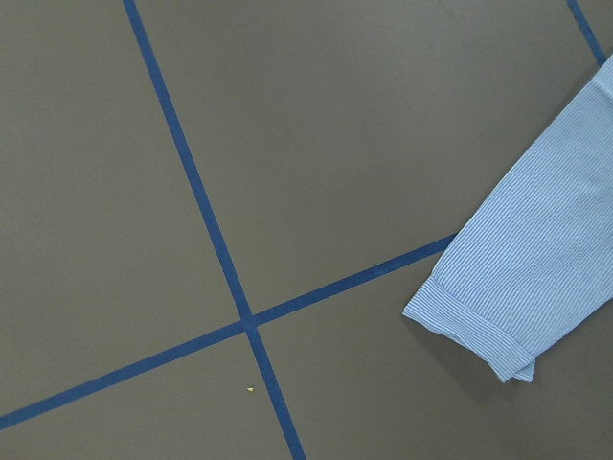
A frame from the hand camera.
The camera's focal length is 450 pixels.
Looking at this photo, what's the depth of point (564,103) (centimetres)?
41.7 centimetres
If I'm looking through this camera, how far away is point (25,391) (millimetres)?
355 millimetres
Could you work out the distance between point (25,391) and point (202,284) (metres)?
0.162 metres
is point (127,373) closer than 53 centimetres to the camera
Yes
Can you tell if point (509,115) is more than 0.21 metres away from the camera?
Yes
